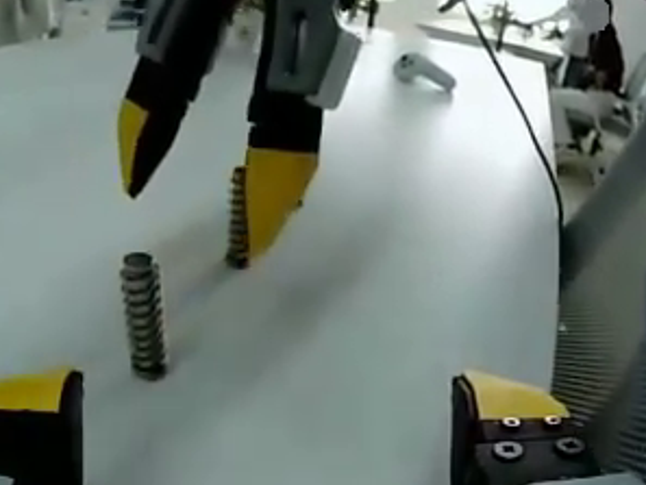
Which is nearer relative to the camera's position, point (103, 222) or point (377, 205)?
point (103, 222)

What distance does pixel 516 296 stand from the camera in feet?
0.88

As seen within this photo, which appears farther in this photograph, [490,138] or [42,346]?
[490,138]

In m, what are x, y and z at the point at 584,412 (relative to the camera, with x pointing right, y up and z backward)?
(0.130, -0.089, -0.193)

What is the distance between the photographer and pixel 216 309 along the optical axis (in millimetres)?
229

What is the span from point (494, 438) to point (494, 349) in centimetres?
14.6

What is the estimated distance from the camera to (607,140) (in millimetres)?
3170

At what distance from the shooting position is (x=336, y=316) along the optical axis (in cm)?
23.8

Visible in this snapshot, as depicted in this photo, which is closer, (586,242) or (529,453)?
(529,453)

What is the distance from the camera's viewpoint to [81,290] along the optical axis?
0.22 metres

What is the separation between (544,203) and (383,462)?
1.050 feet

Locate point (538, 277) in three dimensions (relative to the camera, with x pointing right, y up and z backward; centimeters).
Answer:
(14.6, -2.8, -28.9)

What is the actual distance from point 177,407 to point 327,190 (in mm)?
233

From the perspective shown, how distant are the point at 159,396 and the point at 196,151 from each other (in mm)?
281

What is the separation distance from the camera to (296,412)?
182 mm

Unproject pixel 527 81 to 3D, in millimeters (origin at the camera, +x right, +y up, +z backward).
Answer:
(539, 392, -1058)

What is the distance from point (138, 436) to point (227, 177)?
248mm

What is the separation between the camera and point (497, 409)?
0.10 metres

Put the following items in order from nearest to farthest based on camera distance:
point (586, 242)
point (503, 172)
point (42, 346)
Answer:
point (42, 346), point (586, 242), point (503, 172)

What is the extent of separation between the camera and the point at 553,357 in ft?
0.73

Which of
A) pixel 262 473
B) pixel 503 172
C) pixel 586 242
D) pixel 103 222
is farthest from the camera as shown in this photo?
pixel 503 172

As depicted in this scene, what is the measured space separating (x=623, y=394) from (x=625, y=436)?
1.00 inches

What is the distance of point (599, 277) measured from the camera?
0.27 meters
